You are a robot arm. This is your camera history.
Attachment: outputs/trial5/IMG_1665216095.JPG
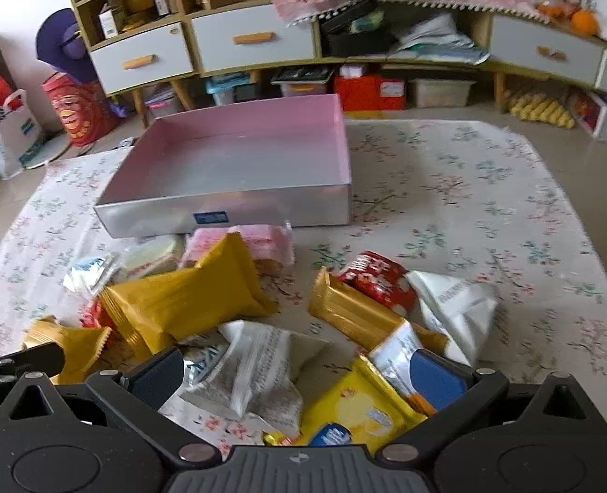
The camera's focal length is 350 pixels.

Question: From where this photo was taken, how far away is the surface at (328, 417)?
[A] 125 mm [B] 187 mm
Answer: B

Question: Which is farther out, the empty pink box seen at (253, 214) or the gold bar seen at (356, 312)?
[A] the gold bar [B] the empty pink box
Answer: B

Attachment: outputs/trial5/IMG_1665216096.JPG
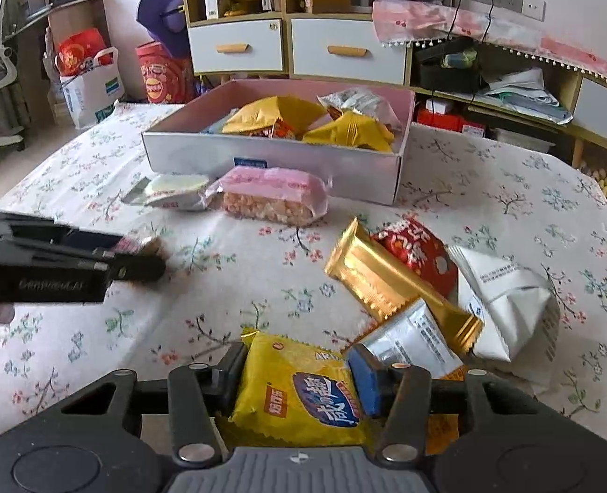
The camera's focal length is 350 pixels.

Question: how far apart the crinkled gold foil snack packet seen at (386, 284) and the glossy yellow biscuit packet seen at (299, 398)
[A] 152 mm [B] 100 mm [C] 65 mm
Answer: B

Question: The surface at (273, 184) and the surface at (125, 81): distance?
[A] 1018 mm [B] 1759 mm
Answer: B

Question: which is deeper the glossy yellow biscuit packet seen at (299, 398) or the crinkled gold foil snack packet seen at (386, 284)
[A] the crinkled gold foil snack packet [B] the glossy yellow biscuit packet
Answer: A

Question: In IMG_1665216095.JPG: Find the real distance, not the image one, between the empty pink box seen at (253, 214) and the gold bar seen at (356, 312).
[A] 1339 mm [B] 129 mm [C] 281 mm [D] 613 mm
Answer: B

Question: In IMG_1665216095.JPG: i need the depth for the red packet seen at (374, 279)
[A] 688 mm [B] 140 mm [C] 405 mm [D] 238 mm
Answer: D

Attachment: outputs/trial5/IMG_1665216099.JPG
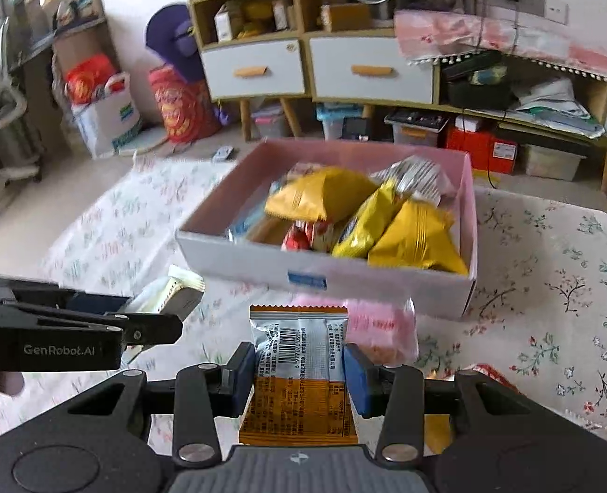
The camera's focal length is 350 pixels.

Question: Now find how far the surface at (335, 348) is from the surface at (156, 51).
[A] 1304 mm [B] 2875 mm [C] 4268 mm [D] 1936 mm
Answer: A

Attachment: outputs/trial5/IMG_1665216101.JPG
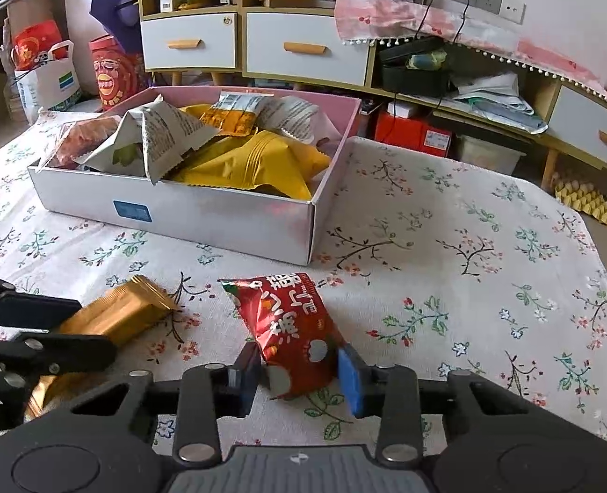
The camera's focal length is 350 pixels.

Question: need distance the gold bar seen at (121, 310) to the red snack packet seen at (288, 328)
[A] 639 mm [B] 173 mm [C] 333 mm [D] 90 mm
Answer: D

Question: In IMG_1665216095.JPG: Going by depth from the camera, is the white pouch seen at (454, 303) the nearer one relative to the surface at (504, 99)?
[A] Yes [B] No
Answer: A

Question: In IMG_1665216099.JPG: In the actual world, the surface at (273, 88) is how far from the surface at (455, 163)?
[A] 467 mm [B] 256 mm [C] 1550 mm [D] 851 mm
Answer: D

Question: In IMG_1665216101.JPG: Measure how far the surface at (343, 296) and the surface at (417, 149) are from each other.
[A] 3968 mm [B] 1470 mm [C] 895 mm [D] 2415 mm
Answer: C

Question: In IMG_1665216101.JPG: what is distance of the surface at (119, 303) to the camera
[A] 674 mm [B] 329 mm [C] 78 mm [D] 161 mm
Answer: D

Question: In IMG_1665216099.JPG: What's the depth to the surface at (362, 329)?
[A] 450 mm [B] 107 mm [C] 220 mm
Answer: C

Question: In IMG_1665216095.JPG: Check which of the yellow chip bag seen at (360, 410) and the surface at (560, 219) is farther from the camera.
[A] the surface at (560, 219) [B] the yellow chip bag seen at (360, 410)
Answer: A

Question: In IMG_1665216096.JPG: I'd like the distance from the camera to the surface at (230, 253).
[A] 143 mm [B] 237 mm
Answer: B

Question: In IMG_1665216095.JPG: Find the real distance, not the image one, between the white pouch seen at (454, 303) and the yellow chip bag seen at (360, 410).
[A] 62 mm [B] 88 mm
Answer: B

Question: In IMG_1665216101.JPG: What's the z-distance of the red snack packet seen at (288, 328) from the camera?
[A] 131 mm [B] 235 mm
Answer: A

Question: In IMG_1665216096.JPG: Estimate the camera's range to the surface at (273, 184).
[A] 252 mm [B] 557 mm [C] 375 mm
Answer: A

